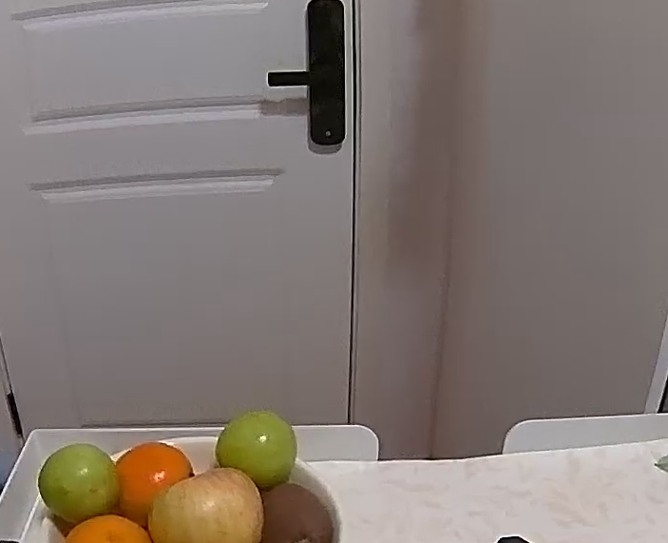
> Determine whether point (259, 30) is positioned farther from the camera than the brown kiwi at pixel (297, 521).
yes
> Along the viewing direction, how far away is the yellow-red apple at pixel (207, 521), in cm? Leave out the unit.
38.5
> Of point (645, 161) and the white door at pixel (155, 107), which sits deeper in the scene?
white door at pixel (155, 107)
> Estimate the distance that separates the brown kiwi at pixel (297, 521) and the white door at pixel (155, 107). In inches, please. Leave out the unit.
40.1
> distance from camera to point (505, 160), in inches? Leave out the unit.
41.7
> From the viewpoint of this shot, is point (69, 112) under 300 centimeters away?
yes
